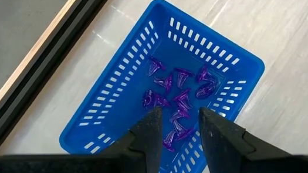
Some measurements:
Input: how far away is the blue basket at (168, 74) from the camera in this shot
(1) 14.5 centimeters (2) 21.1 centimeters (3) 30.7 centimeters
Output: (2)
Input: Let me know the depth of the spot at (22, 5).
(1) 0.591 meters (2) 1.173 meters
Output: (2)
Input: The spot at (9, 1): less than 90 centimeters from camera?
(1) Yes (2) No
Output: (2)
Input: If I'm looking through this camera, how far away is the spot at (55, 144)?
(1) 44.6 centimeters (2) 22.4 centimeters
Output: (2)
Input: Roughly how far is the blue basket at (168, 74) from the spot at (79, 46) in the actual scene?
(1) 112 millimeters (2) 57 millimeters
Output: (1)
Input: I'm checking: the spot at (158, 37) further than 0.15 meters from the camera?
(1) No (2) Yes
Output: (2)
